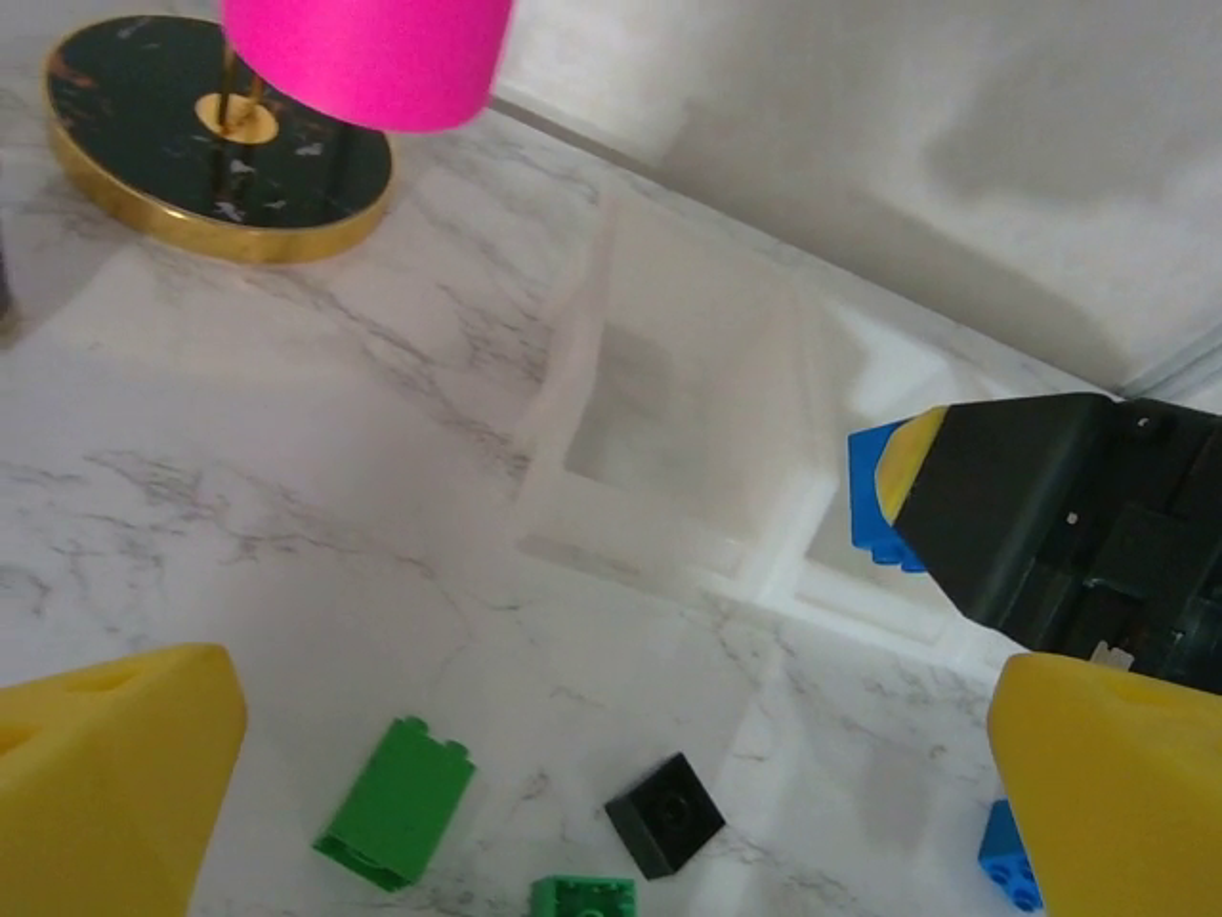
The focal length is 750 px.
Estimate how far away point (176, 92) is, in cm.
35.5
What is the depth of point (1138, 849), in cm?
7.0
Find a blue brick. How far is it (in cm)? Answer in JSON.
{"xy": [1003, 854], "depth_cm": 35.1}
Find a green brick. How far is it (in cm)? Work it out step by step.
Location: (384, 835)
Edge pixels: (358, 874), (441, 743)
Apparent size = sqrt((441 - 358)**2 + (874 - 743)**2) = 155 px
Physical size ~ 4.8 cm
Distance from the camera = focal length * physical size / apparent size = 750 * 4.8 / 155 = 23.2 cm
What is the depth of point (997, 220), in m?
0.61
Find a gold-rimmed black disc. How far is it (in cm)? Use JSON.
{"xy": [287, 190], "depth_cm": 35.5}
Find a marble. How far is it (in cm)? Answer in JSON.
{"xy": [260, 459], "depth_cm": 30.0}
